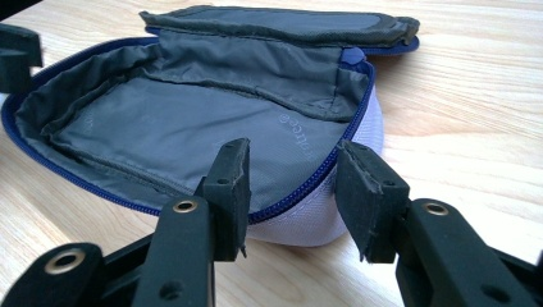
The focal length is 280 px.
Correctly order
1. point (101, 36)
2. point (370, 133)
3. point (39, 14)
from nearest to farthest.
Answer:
1. point (370, 133)
2. point (101, 36)
3. point (39, 14)

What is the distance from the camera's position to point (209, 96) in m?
0.20

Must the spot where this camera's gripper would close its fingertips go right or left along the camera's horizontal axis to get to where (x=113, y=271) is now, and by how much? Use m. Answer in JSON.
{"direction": "left", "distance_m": 0.043}

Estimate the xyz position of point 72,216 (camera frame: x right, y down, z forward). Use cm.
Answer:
(-11.4, 3.7, 15.8)

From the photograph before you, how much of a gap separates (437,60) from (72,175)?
0.24 m

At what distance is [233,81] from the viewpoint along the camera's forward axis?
205 mm

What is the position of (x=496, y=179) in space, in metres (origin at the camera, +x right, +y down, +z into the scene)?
(0.114, 0.013, 0.140)

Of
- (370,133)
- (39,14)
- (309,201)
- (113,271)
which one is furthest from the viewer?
(39,14)

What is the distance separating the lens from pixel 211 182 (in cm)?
7.2

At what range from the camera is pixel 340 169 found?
93 mm

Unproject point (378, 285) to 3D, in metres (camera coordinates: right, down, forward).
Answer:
(0.046, 0.056, 0.118)

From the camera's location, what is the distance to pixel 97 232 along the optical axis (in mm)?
150

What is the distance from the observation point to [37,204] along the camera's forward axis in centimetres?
16.7

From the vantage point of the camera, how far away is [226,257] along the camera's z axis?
7.6 cm

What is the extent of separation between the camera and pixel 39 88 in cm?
18.1

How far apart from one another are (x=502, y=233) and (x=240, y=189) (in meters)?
0.12

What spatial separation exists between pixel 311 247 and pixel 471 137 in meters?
0.11

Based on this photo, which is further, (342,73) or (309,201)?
(342,73)

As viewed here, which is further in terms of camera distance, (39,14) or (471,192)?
(39,14)

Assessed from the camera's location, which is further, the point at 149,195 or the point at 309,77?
the point at 309,77

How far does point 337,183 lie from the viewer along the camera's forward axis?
9.5 centimetres

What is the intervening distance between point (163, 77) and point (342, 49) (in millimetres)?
142

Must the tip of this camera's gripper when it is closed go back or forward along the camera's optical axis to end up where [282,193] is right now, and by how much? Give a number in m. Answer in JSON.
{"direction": "forward", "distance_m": 0.026}

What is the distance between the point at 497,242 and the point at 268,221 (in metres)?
0.11

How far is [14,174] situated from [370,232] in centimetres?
22.7

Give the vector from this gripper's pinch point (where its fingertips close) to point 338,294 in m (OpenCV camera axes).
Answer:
(0.020, 0.054, 0.005)

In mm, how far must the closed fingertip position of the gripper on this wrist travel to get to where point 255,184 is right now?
39
